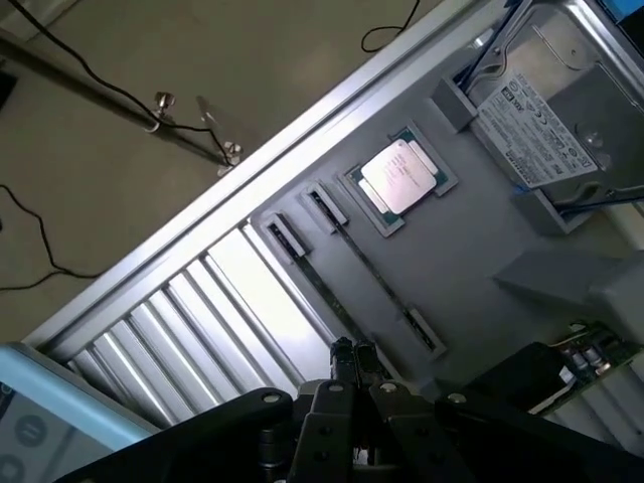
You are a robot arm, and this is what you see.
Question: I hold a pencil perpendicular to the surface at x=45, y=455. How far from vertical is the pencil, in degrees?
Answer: 5°

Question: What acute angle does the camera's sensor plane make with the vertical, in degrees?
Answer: 83°

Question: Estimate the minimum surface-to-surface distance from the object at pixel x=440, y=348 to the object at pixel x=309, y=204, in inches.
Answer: 2.8in

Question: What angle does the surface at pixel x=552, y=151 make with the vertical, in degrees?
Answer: 0°

